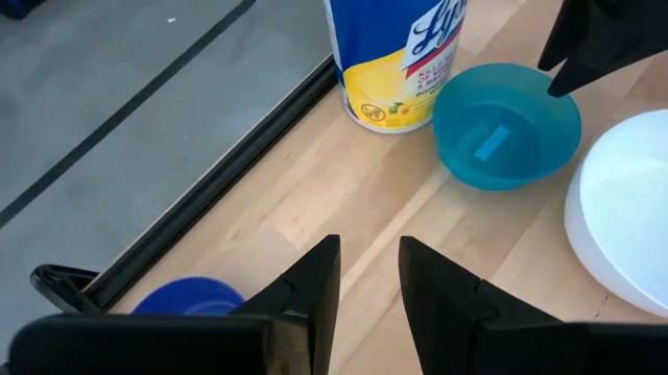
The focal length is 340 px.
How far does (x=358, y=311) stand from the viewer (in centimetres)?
27.6

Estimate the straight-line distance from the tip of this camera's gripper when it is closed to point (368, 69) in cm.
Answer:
18.8

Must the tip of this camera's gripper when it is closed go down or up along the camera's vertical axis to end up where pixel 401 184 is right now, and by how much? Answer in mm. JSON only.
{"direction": "up", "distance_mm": 25}

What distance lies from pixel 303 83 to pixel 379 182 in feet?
0.44

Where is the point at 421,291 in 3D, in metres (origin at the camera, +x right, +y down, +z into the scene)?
(0.021, 0.025, 0.084)

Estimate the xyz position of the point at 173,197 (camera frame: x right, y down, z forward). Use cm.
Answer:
(-63.5, 2.5, 131.0)

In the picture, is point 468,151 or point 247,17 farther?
point 247,17

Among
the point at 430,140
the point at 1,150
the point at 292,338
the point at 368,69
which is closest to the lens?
the point at 292,338

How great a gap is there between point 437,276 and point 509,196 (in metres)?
0.26

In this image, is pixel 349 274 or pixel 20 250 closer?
pixel 349 274

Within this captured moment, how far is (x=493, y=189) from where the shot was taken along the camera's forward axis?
0.29m

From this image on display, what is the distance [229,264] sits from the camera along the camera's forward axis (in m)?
0.30

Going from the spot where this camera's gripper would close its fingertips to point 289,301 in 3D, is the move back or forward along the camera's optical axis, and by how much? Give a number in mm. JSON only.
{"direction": "back", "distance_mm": 47}

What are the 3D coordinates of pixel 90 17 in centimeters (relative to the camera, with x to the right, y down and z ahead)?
(-132.0, -93.3, 178.7)

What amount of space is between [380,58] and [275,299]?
0.22 meters

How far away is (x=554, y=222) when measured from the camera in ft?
0.93

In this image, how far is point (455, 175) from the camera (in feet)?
1.00

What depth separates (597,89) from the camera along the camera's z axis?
0.33 meters

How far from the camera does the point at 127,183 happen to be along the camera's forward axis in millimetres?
1360

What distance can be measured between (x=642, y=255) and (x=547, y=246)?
6.6cm

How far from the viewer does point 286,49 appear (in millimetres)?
1525

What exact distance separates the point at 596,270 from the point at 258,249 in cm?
26.5

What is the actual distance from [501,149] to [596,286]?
0.13 m

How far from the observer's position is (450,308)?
2.67 inches

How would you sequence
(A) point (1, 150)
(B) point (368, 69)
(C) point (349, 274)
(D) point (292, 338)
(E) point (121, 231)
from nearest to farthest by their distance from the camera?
(D) point (292, 338), (B) point (368, 69), (C) point (349, 274), (E) point (121, 231), (A) point (1, 150)

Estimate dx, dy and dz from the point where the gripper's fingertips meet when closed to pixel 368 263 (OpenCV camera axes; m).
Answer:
(0.017, 0.043, 0.181)
